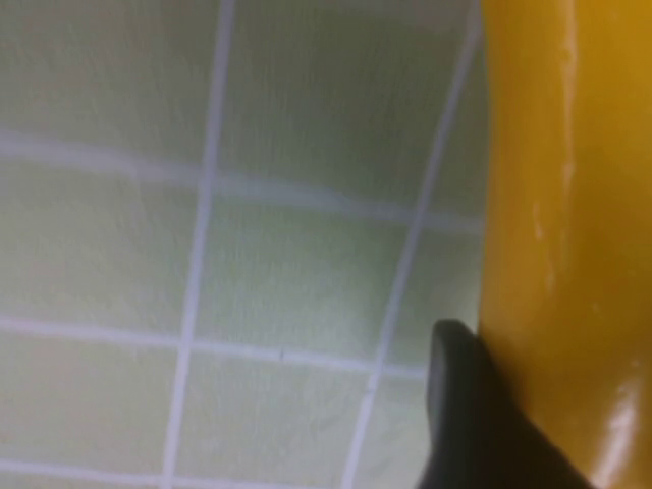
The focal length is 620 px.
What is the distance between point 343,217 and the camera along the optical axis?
16.2 cm

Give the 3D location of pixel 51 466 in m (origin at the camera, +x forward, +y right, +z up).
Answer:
(0.178, -0.078, -0.059)

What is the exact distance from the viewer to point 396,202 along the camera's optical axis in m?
0.162

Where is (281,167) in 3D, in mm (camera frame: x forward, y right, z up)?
(155, -11, 23)

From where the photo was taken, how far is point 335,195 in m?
0.159

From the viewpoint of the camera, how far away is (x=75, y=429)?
0.176 meters

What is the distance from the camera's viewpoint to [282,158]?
15.4cm

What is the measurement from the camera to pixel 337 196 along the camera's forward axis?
159 millimetres

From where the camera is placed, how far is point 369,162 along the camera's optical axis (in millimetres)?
157

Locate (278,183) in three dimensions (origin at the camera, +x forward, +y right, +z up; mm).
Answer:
(157, -12, 19)

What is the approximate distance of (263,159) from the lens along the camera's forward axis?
0.154m

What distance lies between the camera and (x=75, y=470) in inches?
7.06
